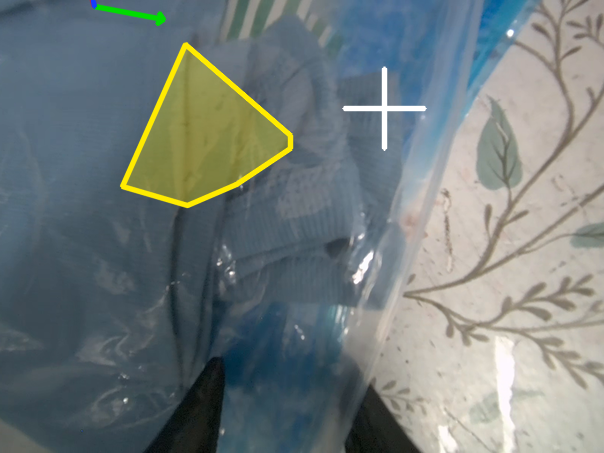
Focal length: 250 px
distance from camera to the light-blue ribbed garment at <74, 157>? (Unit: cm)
8.7

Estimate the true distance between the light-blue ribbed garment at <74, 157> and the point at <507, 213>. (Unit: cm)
16.1

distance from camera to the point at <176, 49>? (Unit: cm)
8.9

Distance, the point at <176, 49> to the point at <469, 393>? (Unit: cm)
15.9

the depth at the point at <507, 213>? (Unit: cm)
9.9

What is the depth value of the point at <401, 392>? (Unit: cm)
10.0

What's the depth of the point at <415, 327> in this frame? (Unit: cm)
10.1

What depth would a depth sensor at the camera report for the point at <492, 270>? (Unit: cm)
9.9

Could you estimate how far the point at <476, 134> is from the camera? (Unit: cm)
10.3

